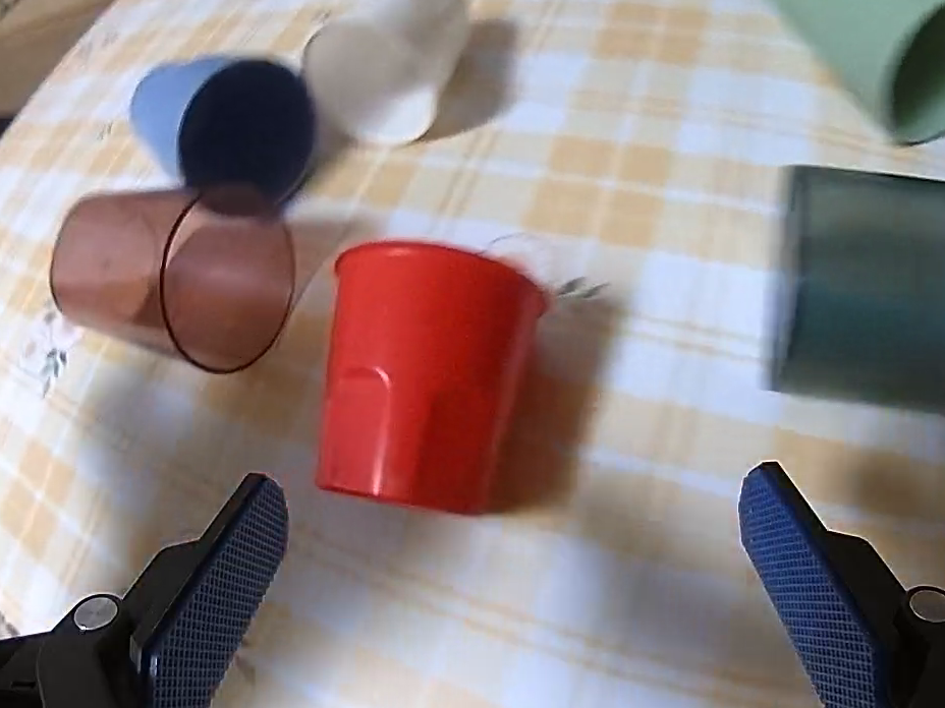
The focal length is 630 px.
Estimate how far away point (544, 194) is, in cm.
24.1
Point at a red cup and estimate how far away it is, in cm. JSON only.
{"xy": [422, 375], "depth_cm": 15.4}
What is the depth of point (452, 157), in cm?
26.2
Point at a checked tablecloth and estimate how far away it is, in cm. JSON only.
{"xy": [620, 659], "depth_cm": 15.7}
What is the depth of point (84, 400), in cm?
24.8
